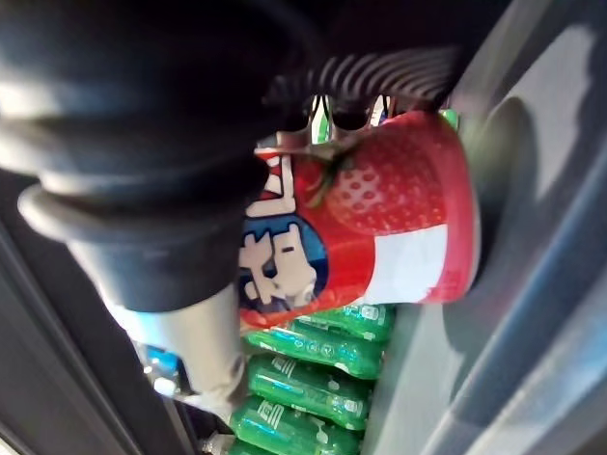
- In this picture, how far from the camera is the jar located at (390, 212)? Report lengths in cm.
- 8.7 cm.
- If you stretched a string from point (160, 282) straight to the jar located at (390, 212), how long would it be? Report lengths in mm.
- 63 mm.
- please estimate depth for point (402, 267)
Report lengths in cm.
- 8.9 cm.
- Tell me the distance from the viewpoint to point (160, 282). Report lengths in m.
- 0.059 m.
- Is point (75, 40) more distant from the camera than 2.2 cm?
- Yep.
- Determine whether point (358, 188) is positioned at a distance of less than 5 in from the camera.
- Yep.
